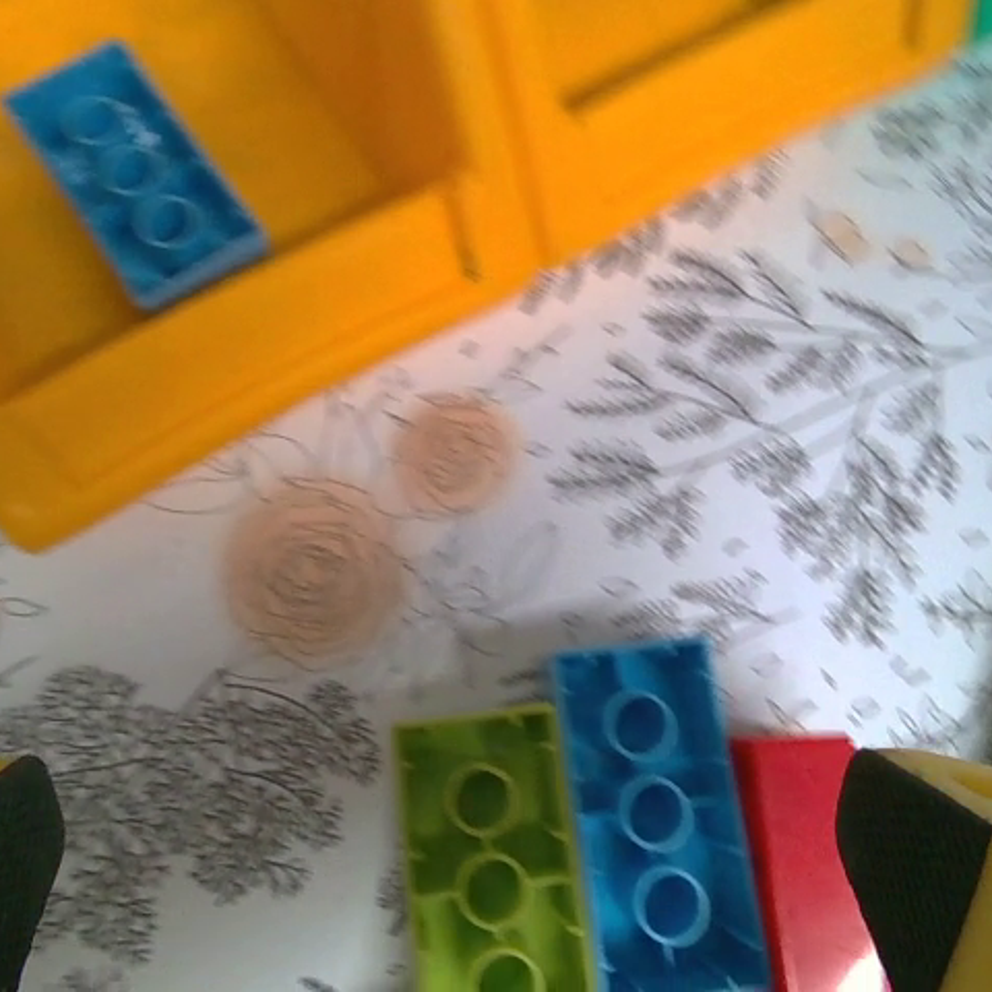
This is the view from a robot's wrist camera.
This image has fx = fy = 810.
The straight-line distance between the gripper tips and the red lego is 8 cm.
